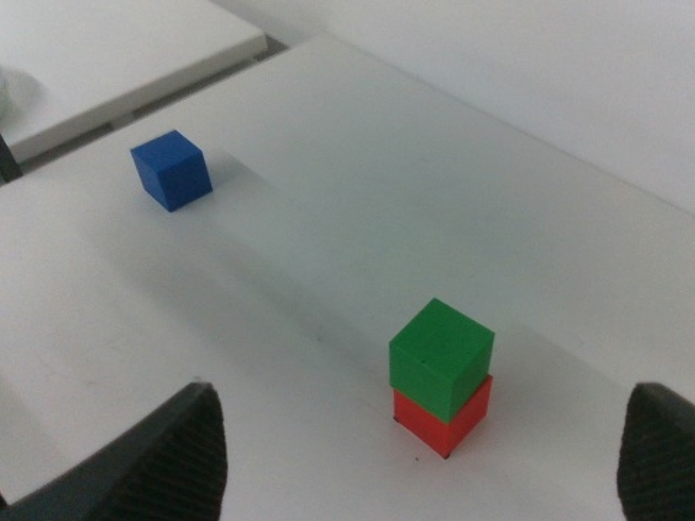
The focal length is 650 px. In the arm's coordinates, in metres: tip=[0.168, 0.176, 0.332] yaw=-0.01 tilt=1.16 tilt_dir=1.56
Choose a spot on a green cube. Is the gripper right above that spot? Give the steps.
Green cube: at (440, 346)
Where the gripper would land: below the picture
Error right in the picture ≈ 0.029 m
Error up in the picture ≈ 0.196 m
Picture right, in the arm's axes = (cos(yaw), sin(yaw)) = (cos(-0.01), sin(-0.01)) = (1.000, -0.010)
Picture up, in the arm's axes = (-sin(yaw), cos(yaw)) = (0.010, 1.000)
Move = error right × picture right + error up × picture up = 0.029 × (1.000, -0.010) + 0.196 × (0.010, 1.000) = (0.031, 0.196) m
New position = tip + move = (0.168, 0.176) + (0.031, 0.196) = (0.199, 0.372) m
Distance to move = √(0.031² + 0.196²) = 0.198 m
Lined up (within 0.02 m)? 0.198 ≥ 0.02, so no
